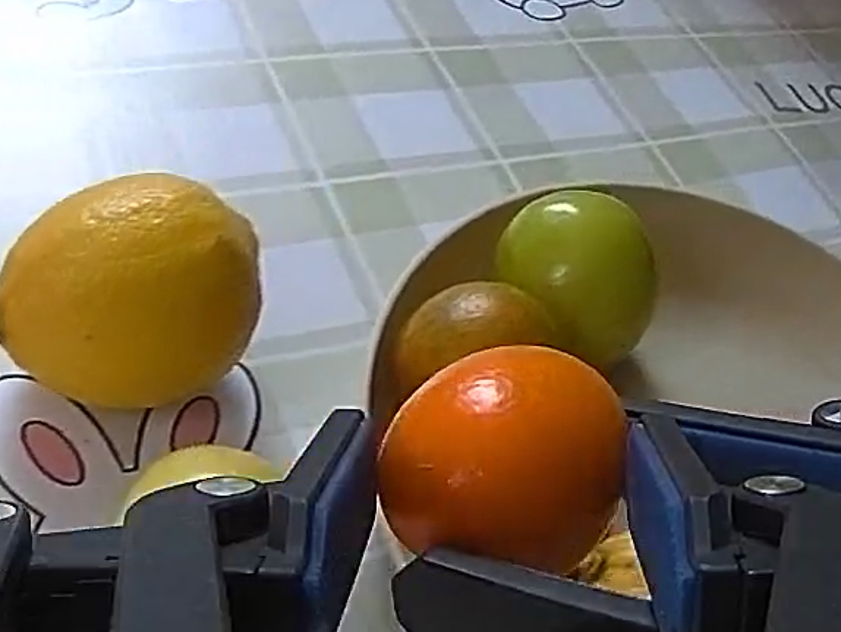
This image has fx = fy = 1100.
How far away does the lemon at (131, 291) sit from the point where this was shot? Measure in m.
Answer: ~0.225 m
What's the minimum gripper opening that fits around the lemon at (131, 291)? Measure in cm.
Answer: ~5.5 cm
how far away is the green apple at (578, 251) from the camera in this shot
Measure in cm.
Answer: ~28.3 cm
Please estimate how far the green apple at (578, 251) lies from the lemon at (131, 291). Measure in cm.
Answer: ~11.5 cm
